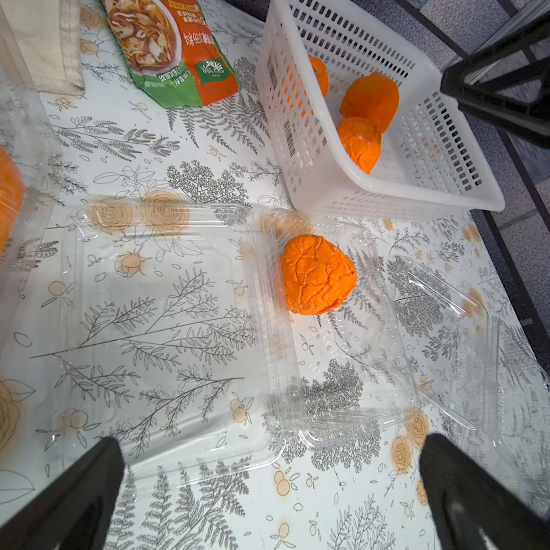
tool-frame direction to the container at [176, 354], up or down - down
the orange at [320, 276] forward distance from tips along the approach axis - 16.1 centimetres
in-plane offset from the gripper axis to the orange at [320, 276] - right: 4.2 centimetres, then down: 2.8 centimetres
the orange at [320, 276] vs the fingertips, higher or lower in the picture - higher
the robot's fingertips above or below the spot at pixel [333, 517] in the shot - above
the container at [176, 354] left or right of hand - left
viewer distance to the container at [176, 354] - 22.3 centimetres
